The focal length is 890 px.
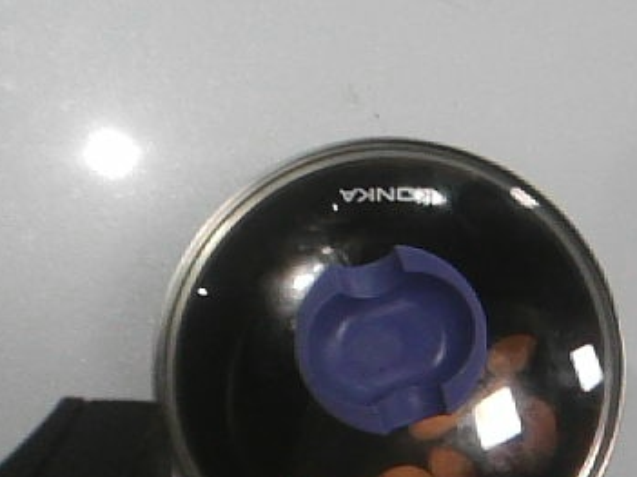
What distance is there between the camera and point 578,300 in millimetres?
320

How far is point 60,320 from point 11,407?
43 mm

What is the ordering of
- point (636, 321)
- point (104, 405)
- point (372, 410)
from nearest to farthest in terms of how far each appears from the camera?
point (104, 405) → point (372, 410) → point (636, 321)

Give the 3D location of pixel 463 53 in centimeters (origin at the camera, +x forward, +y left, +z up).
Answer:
(45.0, -7.3, 9.4)

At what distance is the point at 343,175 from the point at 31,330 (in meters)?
0.178

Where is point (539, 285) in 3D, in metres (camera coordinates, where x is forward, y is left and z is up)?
(0.321, -0.081, -0.017)

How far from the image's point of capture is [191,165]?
44.3cm

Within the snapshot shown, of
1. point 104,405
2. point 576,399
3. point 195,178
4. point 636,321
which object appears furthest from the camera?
point 195,178

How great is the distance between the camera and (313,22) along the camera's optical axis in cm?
46.0

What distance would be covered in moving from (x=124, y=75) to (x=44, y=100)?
3.9 cm

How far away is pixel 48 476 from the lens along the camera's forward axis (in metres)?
0.097

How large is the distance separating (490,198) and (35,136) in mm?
236

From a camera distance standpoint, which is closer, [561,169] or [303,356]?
[303,356]

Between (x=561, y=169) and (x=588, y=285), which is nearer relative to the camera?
(x=588, y=285)

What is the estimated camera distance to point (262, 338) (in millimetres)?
325

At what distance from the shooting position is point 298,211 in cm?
33.4

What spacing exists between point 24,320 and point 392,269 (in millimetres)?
216

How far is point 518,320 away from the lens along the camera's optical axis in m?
0.317

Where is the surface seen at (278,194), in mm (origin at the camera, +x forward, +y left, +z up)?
(337, 15, 16)

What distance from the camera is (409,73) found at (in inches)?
17.67

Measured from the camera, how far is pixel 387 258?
28.0 centimetres

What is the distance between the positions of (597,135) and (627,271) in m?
0.071
